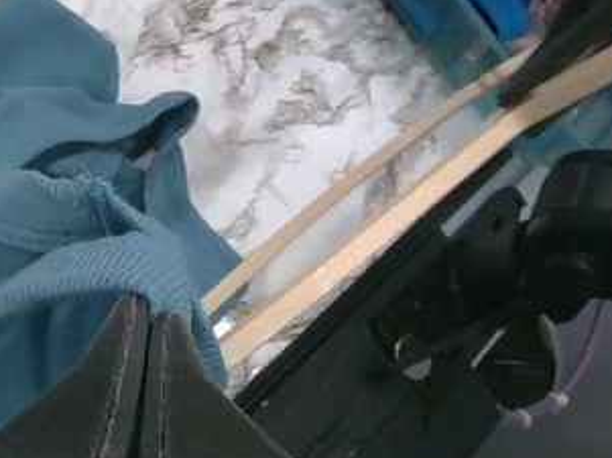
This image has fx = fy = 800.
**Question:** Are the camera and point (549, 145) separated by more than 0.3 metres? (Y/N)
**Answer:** Y

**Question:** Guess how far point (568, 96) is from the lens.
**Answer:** 0.243 metres

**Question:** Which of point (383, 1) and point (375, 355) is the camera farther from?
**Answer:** point (383, 1)

